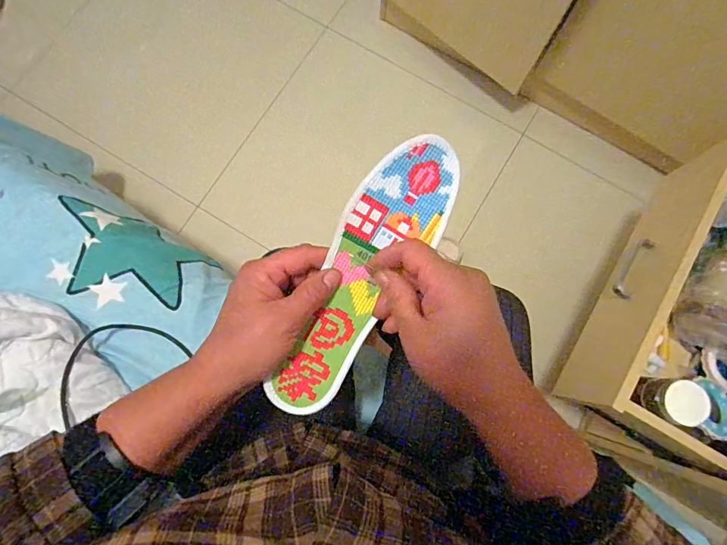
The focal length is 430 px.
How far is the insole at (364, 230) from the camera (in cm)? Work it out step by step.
Edge pixels: (446, 143), (271, 403)
True span ≈ 22.1 cm
Span in the image = √((446 − 271)² + (403 − 143)²) = 313 px
Depth = focal length × true span ÷ span in the image = 430 × 22.1 ÷ 313 = 30.4 cm
